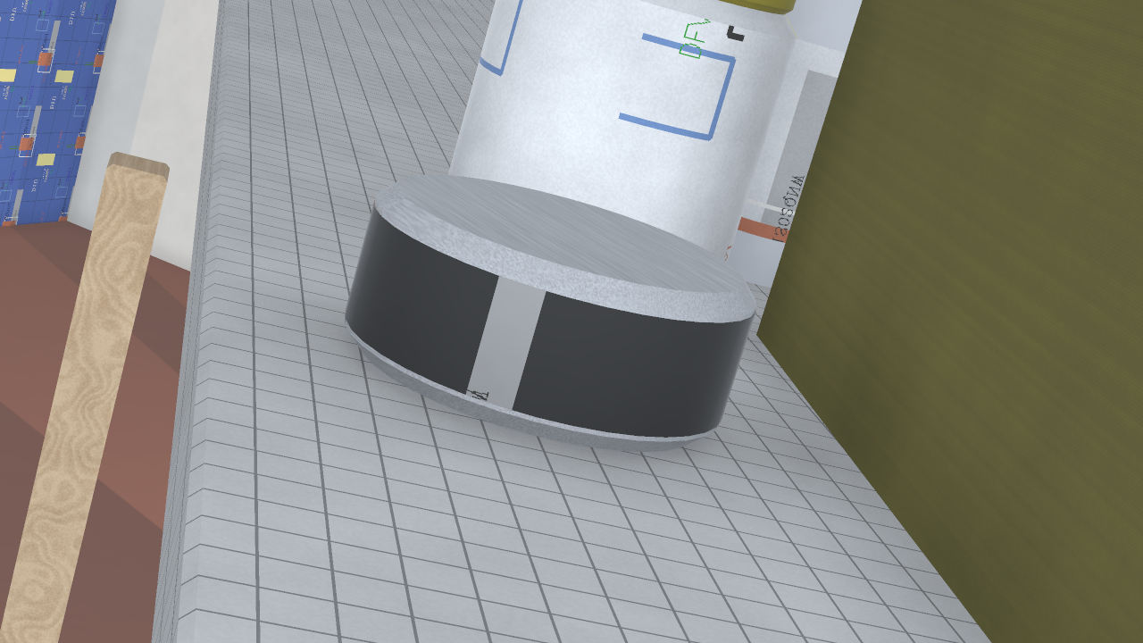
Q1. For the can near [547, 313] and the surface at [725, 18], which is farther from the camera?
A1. surface at [725, 18]

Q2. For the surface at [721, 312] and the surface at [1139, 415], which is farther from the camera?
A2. surface at [721, 312]

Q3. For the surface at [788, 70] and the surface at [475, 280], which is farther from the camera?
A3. surface at [788, 70]

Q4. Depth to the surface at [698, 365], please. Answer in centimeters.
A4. 39.0

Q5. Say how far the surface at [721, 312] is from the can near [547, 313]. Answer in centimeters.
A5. 3.9

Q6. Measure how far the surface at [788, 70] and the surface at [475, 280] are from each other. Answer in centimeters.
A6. 24.0

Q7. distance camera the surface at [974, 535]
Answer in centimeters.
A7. 36.0

